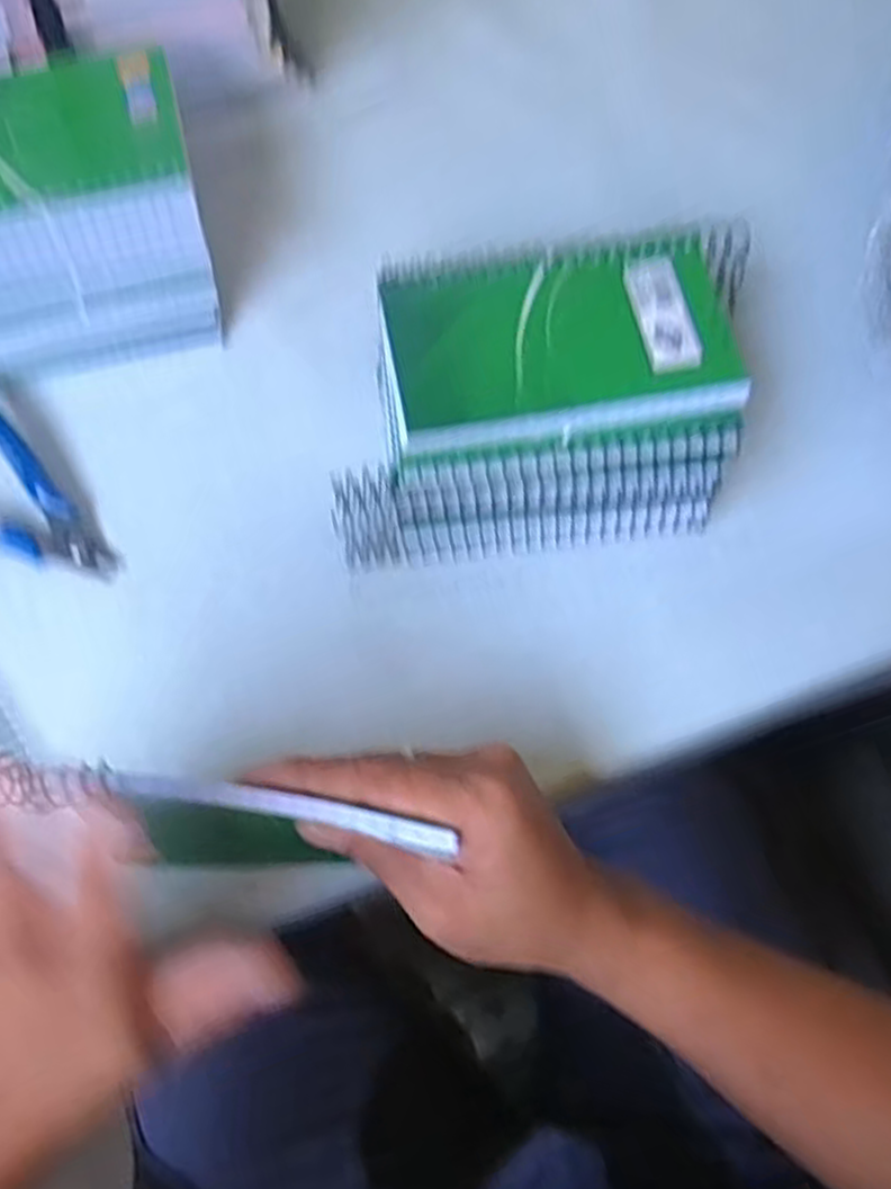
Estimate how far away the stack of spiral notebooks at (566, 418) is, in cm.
37.3
